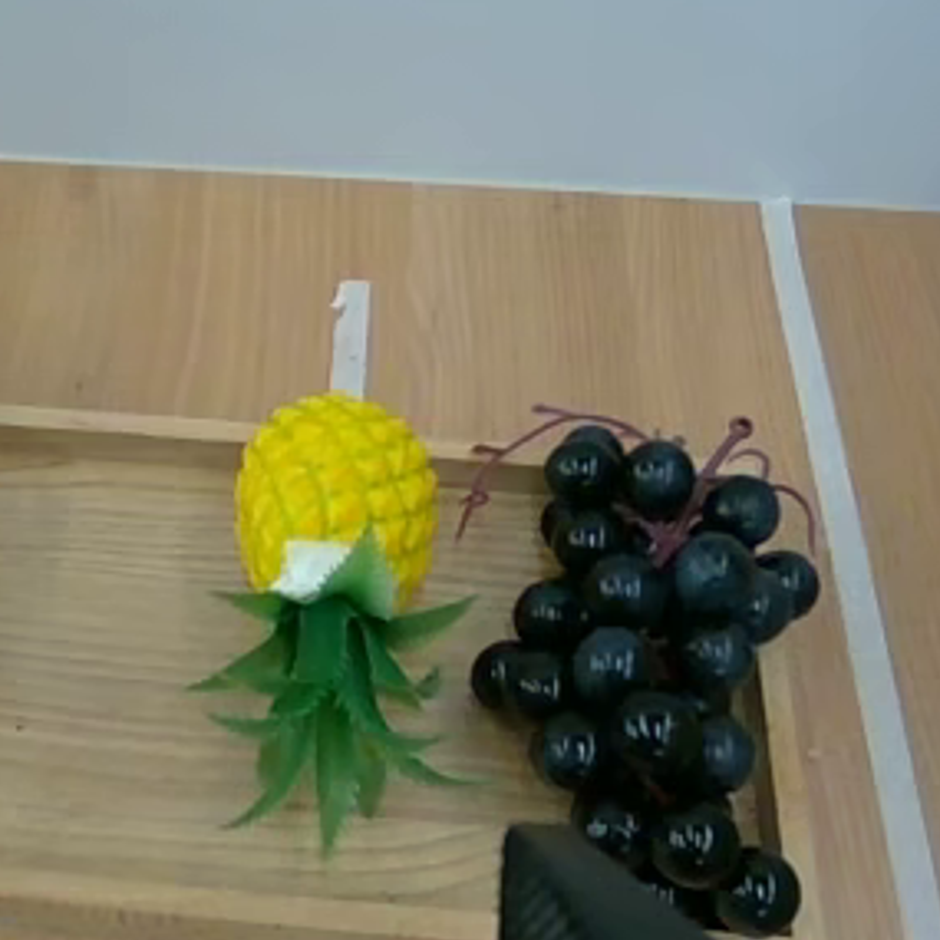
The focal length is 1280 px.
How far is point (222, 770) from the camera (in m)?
0.36
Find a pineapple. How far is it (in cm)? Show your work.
Location: (334, 486)
Edges: (318, 805), (356, 401)
Span in the image = √((356 − 318)² + (805 − 401)²) = 406 px
Real span ≈ 11.3 cm
Depth = focal length × real span / span in the image = 1280 × 11.3 / 406 = 35.6 cm
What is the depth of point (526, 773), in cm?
35.9
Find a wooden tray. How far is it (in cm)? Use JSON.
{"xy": [28, 770], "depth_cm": 35.9}
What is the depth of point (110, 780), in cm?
35.7
